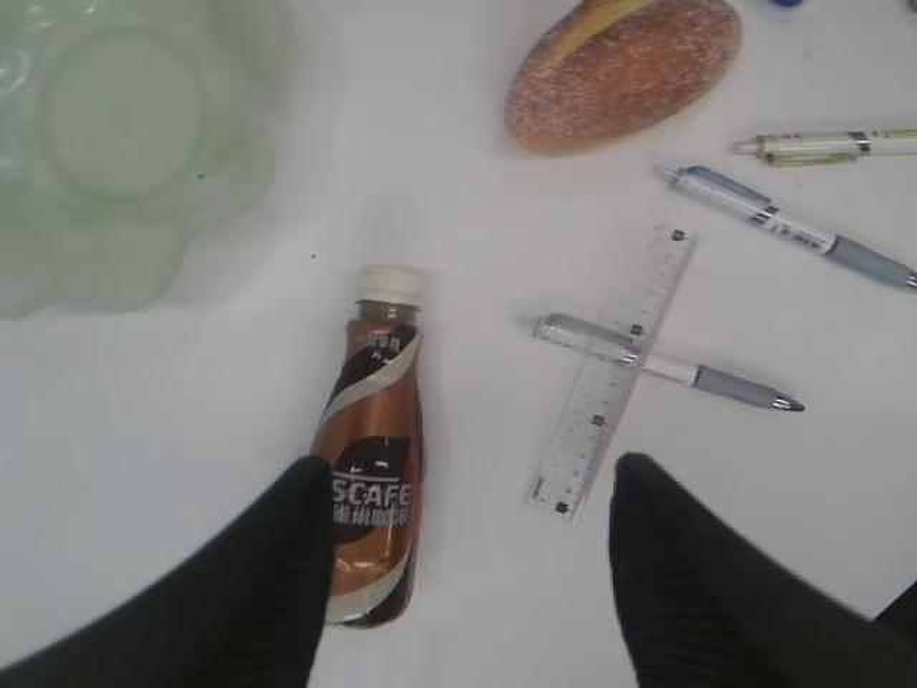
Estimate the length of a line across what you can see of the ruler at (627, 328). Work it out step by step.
True size ≈ 15.7 cm
Edges: (550, 510), (670, 229)
Apparent size = sqrt((670 - 550)^2 + (510 - 229)^2) = 306 px
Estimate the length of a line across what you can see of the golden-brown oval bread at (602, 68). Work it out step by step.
True size ≈ 10.7 cm
Edges: (509, 98), (740, 24)
Apparent size = sqrt((740 - 509)^2 + (98 - 24)^2) = 243 px
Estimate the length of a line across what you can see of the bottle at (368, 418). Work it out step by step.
True size ≈ 16.3 cm
Edges: (368, 267), (368, 625)
Apparent size = 625 - 267 = 358 px
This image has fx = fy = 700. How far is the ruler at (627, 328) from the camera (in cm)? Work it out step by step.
Depth = focal length * true size / apparent size = 700 * 15.7 / 306 = 35.9 cm
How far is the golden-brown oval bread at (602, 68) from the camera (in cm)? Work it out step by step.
Depth = focal length * true size / apparent size = 700 * 10.7 / 243 = 30.8 cm
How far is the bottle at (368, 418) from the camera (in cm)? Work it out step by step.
Depth = focal length * true size / apparent size = 700 * 16.3 / 358 = 31.9 cm
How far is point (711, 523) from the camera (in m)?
0.094
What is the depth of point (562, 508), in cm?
36.7
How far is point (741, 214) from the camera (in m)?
0.355
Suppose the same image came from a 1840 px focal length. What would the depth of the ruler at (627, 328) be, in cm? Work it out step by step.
Depth = focal length * true size / apparent size = 1840 * 15.7 / 306 = 94.4 cm
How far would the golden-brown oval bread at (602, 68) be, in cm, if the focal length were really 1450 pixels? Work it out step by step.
Depth = focal length * true size / apparent size = 1450 * 10.7 / 243 = 63.8 cm
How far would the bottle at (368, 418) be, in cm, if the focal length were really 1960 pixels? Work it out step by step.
Depth = focal length * true size / apparent size = 1960 * 16.3 / 358 = 89.2 cm
